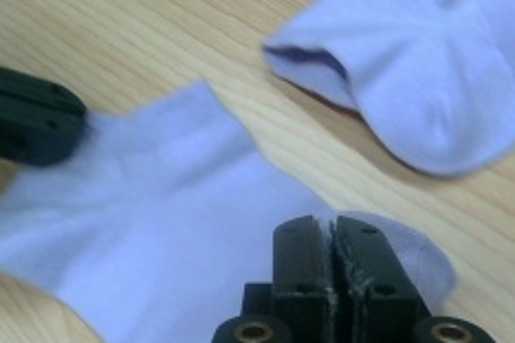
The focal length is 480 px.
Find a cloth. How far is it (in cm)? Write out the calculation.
Location: (130, 229)
Edge pixels: (76, 310), (239, 122)
Size in the image = sqrt((239 - 76)**2 + (310 - 122)**2) = 249 px
Real size ~ 8.4 cm
Depth = focal length * real size / size in the image = 480 * 8.4 / 249 = 16.2 cm
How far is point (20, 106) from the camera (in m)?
0.16
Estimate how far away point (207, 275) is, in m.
0.15
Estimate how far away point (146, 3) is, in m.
0.22
